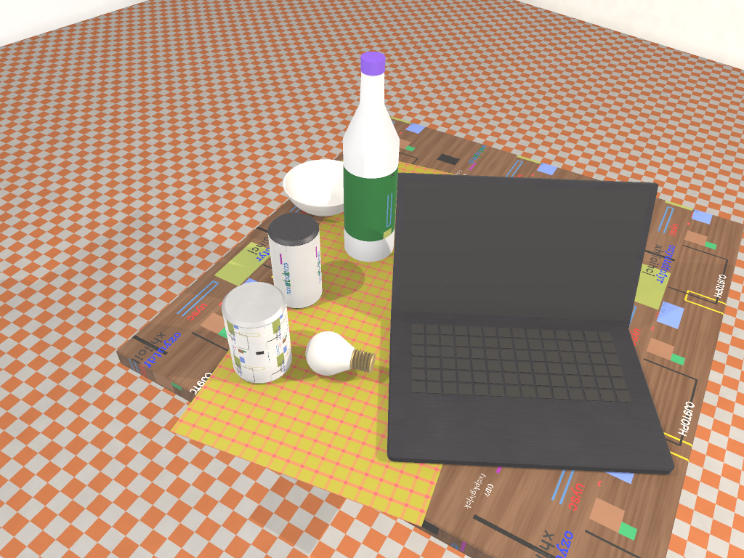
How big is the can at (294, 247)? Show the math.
True size ≈ 13.0 cm
Edge pixels: (291, 213), (301, 307)
Size in pixels = √((301 − 291)² + (307 − 213)²) = 95 px
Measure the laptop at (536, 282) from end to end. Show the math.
True size ≈ 34.2 cm
Edge pixels: (529, 467), (541, 178)
Size in pixels = √((541 − 529)² + (467 − 178)²) = 289 px
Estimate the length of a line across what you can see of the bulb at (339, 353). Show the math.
True size ≈ 8.4 cm
Edge pixels: (305, 353), (374, 353)
Size in pixels = 374 − 305 = 69 px
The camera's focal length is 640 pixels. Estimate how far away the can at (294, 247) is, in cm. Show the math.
Depth = focal length × true size ÷ size in pixels = 640 × 13.0 ÷ 95 = 87.6 cm
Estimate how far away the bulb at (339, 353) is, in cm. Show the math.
Depth = focal length × true size ÷ size in pixels = 640 × 8.4 ÷ 69 = 77.9 cm
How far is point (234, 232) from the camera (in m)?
1.960
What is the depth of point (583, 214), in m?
0.794
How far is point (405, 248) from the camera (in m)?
0.818
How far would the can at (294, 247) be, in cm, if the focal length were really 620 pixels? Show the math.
Depth = focal length × true size ÷ size in pixels = 620 × 13.0 ÷ 95 = 84.8 cm
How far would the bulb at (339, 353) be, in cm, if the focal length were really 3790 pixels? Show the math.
Depth = focal length × true size ÷ size in pixels = 3790 × 8.4 ÷ 69 = 461.4 cm
